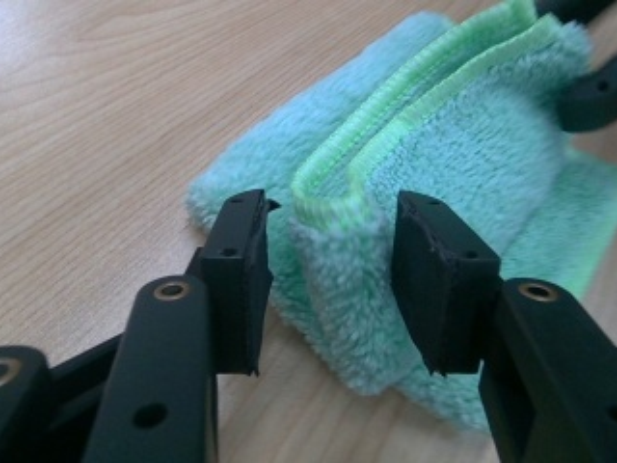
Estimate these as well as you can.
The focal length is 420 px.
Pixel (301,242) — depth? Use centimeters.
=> 9.6cm
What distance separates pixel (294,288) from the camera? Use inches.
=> 4.3in
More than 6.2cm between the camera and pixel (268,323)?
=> yes
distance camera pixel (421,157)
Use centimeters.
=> 11.7cm
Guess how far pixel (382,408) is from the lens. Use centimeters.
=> 12.2cm
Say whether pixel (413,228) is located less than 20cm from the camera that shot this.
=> yes
